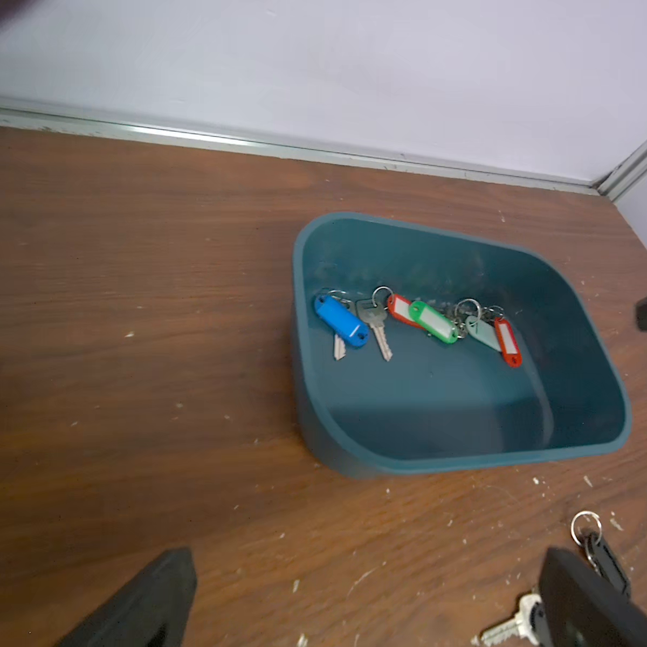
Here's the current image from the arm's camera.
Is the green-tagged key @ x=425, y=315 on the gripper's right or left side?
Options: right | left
right
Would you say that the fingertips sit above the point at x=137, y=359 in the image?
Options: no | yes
no
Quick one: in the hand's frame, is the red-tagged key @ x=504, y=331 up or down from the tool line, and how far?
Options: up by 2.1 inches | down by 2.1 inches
down by 2.1 inches
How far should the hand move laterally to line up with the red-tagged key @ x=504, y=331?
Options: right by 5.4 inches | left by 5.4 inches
right by 5.4 inches
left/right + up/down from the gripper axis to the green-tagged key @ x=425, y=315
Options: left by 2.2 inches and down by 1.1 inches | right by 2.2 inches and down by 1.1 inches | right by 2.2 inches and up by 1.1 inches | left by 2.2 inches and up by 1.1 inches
right by 2.2 inches and down by 1.1 inches
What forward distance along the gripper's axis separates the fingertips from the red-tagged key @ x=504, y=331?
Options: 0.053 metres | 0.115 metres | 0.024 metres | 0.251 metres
0.251 metres
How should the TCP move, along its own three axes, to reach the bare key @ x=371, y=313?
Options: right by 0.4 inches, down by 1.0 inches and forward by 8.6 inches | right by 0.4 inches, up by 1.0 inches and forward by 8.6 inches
right by 0.4 inches, down by 1.0 inches and forward by 8.6 inches
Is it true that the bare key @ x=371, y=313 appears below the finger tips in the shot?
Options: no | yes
no
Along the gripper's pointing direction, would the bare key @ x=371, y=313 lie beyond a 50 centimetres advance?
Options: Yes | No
No
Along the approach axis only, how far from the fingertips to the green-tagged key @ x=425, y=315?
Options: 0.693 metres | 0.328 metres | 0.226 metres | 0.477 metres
0.226 metres
